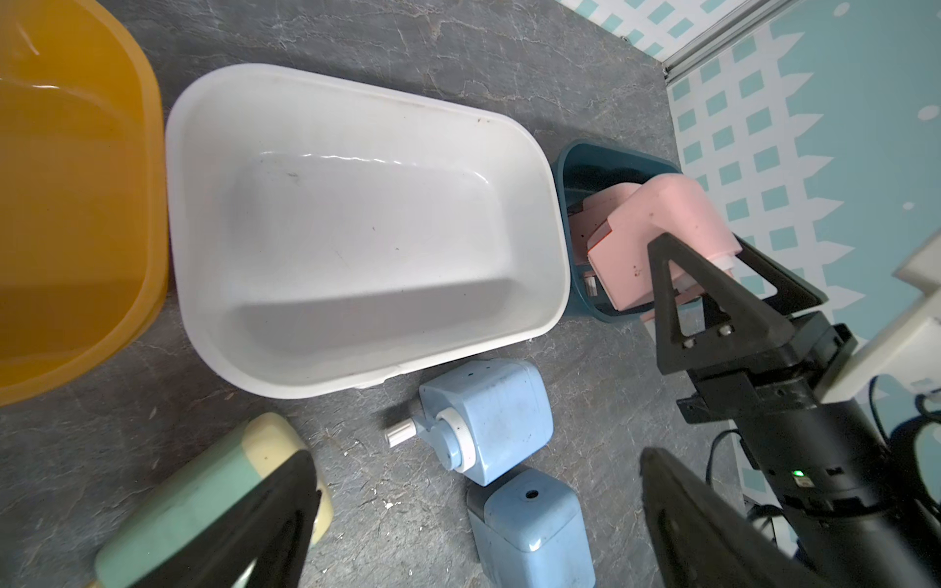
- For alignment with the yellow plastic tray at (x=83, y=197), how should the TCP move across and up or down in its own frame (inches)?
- Left by 8.1 inches, up by 1.9 inches
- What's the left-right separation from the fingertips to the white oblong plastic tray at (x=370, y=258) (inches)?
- Left by 3.1 inches
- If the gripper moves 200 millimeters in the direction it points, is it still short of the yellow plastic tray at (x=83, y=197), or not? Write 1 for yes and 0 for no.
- 0
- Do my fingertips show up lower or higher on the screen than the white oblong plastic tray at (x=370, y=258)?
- Lower
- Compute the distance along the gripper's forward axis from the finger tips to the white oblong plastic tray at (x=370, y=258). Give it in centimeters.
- Roughly 16.8 centimeters
